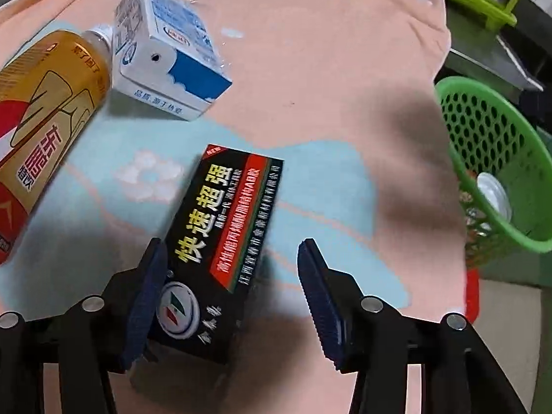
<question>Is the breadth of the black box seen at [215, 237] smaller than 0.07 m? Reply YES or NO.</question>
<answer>YES</answer>
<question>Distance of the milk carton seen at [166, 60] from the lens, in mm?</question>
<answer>156 mm</answer>
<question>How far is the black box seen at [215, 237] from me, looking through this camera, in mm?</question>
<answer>135 mm</answer>
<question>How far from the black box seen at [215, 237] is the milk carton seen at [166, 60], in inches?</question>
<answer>3.8 in</answer>
